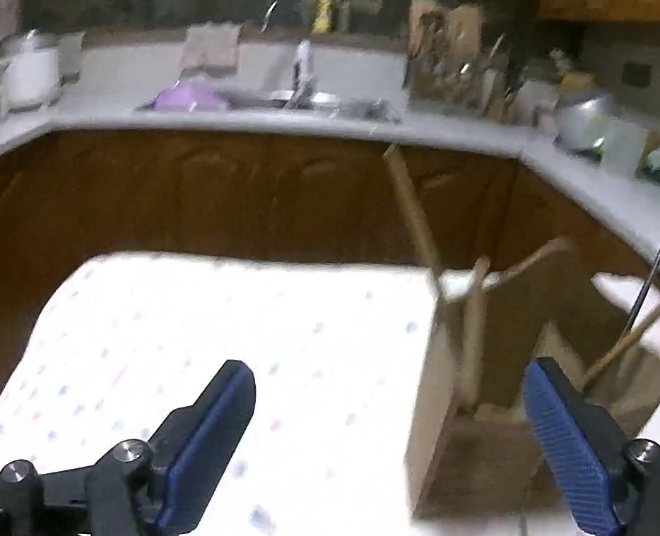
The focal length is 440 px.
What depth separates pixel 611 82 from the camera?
4.504 ft

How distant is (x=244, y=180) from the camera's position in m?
1.204

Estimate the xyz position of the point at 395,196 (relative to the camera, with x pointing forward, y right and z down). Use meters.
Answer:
(1.226, 0.185, -0.204)

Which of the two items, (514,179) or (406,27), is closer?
(514,179)

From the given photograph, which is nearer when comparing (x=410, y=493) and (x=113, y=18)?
(x=410, y=493)

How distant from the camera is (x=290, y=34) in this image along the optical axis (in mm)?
1482

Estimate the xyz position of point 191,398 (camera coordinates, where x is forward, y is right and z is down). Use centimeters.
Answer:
(34.2, -11.8, 10.9)

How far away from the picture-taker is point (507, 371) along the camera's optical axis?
0.259 meters

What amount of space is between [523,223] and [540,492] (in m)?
1.003

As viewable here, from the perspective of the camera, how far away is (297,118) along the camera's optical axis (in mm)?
1159

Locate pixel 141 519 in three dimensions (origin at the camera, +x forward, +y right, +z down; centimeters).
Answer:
(6.1, -3.3, 4.3)

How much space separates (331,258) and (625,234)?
845mm

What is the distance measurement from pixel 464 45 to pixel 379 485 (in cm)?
149.1

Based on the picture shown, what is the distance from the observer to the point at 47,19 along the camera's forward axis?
1512 millimetres

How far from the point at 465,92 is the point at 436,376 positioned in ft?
4.761

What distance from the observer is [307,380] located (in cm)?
37.5

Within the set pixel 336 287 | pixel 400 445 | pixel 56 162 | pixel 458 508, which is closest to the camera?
pixel 458 508

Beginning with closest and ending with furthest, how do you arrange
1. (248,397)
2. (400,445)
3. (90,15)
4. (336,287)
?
(248,397) < (400,445) < (336,287) < (90,15)

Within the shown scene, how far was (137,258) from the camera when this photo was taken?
1.694ft

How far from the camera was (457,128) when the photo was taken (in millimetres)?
1273

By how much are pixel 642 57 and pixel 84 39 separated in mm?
2248

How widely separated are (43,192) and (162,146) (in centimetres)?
42.2

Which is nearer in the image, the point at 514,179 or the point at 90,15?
the point at 514,179
